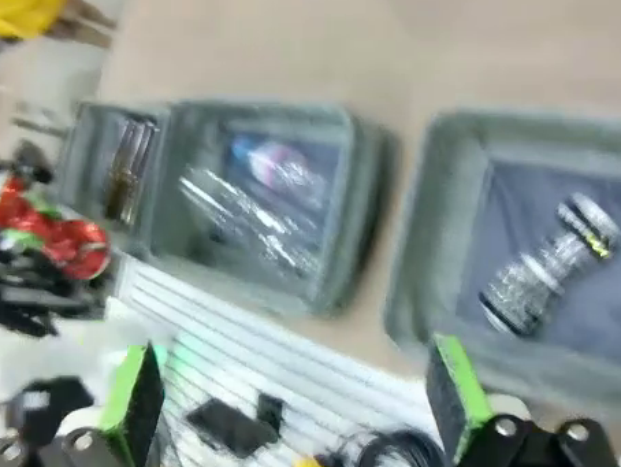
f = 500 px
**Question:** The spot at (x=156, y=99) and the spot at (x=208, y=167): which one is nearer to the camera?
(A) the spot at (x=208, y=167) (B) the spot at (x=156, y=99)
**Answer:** A

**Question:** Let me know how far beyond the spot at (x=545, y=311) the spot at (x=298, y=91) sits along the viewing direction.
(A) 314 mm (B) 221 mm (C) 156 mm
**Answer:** B

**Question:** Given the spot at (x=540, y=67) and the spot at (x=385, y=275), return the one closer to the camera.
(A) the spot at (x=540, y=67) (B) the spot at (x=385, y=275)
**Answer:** A

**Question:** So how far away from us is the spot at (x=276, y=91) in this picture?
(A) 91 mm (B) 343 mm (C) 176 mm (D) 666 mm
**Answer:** D

